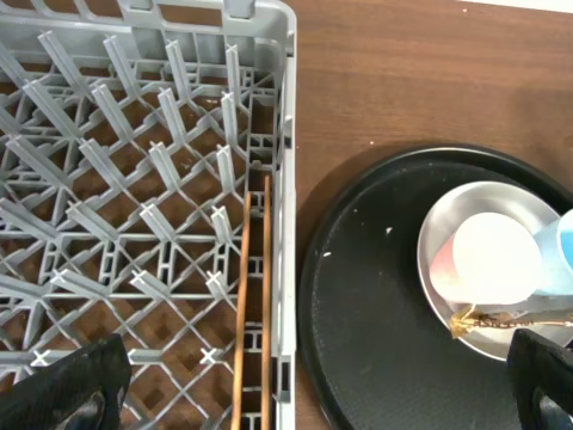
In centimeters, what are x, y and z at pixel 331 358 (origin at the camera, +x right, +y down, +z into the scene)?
(4.2, 13.3, 35.5)

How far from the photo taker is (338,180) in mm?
425

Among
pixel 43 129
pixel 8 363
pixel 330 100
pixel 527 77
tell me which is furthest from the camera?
pixel 527 77

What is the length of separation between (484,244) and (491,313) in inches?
3.23

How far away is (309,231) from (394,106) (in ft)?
0.640

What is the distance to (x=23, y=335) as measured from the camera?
0.345 m

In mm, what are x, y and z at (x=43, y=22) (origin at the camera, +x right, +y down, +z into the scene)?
(-241, -192, 406)

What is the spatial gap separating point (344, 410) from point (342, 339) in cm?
6.0

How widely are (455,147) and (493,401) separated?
0.265 m

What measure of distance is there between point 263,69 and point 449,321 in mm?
336

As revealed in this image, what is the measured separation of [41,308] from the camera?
35.0 cm

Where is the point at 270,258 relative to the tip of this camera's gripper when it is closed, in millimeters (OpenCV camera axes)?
(-22, 7, 273)

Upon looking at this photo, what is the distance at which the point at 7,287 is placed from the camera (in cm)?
31.2

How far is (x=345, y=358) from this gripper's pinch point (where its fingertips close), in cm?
28.4

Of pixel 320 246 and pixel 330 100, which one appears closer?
pixel 320 246

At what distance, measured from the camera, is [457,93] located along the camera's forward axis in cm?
47.9

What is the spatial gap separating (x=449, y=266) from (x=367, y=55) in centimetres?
30.4

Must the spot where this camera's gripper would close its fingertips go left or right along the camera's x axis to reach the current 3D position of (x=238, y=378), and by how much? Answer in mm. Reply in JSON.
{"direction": "left", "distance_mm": 48}

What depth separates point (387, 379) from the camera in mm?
351

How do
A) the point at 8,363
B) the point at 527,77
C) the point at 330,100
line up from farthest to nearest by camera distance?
the point at 527,77, the point at 330,100, the point at 8,363

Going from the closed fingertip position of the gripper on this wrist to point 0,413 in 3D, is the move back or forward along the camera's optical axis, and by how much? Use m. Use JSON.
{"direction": "back", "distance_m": 0.031}

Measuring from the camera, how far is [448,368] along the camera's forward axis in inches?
14.06

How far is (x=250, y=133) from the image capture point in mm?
418

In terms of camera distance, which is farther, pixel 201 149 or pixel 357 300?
pixel 201 149

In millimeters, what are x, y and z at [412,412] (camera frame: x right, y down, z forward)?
(115, 180, 342)

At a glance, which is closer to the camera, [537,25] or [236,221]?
[236,221]

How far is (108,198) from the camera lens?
1.285ft
